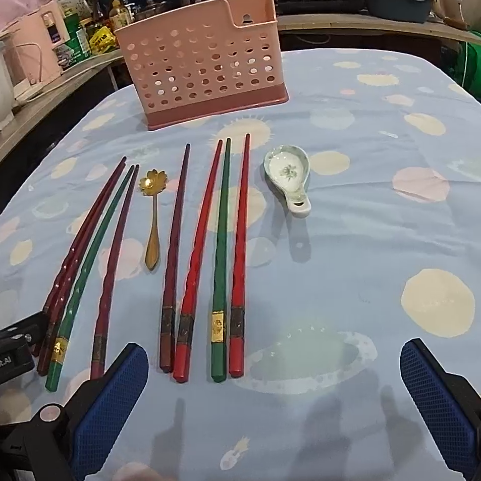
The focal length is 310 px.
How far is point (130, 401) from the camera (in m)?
0.091
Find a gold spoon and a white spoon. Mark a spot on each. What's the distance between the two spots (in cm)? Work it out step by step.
Gold spoon: at (153, 218), depth ≈ 24.2 cm
White spoon: at (288, 174), depth ≈ 24.9 cm
Difference in the image plane ≈ 11.6 cm
Depth difference = 24.9 − 24.2 = 0.7 cm
Total distance = √(difference in the image plane² + depth difference²) = √(11.6² + 0.7²) = 11.6 cm
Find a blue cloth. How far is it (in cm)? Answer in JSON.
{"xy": [375, 233], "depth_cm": 20.2}
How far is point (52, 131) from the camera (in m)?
0.592
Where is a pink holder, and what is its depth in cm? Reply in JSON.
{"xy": [205, 58], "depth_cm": 29.3}
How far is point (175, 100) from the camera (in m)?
0.331
